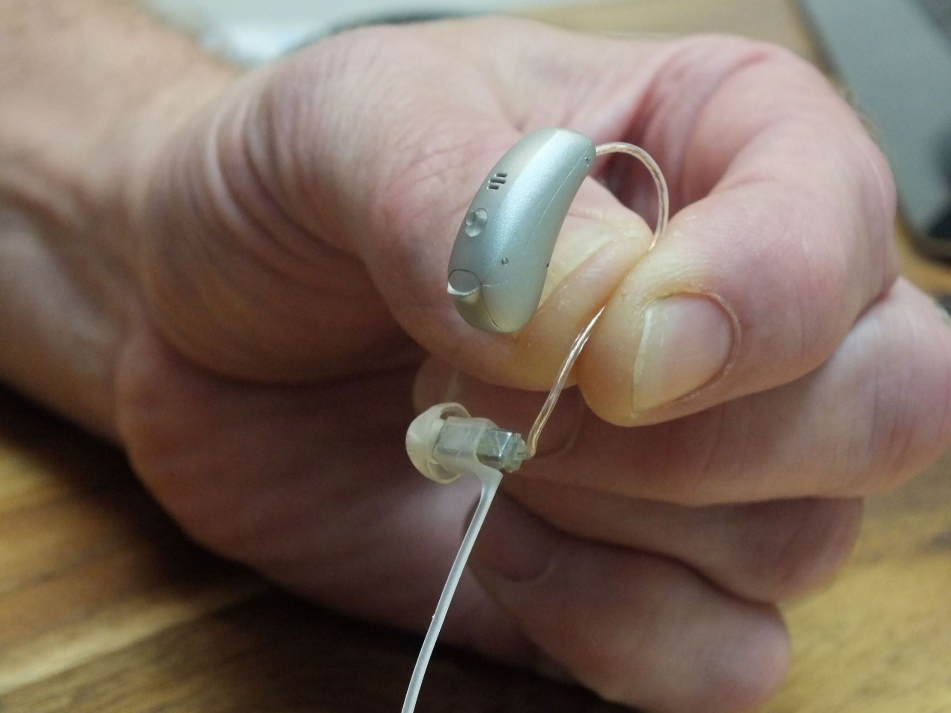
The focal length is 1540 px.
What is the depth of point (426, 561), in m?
0.261
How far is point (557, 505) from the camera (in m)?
0.244
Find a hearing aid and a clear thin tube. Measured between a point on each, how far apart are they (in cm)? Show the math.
Hearing aid: pixel (517, 229), depth ≈ 16.6 cm
Clear thin tube: pixel (593, 321), depth ≈ 17.9 cm
Gap across the image ≈ 1.3 cm
Depth gap = 17.9 - 16.6 = 1.3 cm
Straight-line distance = √(gap across the image² + depth gap²) = √(1.3² + 1.3²) = 1.8 cm
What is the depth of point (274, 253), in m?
0.250
